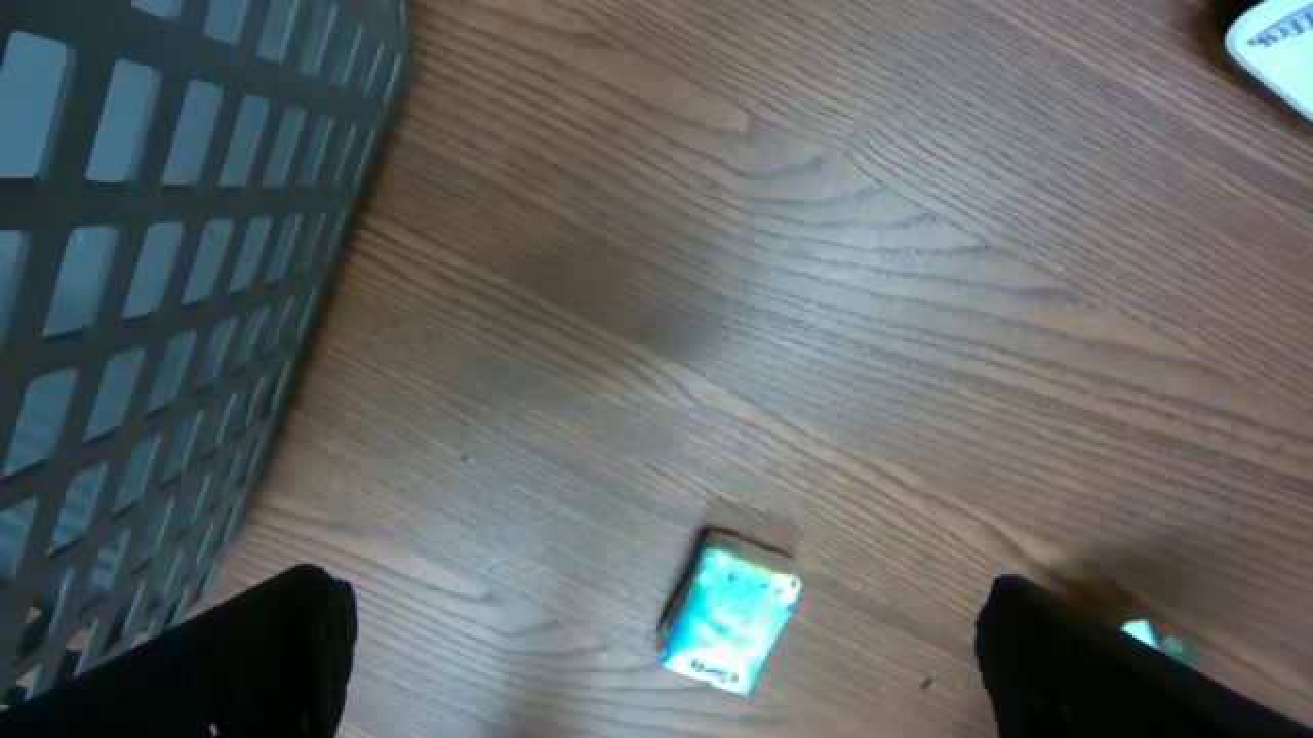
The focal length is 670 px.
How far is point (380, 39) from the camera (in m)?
0.24
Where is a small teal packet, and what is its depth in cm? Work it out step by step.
Location: (731, 611)
Edge pixels: (698, 676), (762, 548)
Span in the image = √((762 - 698)² + (676 - 548)²) = 143 px
Real span ≈ 7.4 cm
Distance = focal length × real span / span in the image = 670 × 7.4 / 143 = 34.7 cm
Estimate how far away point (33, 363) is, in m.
0.14
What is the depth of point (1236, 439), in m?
0.34
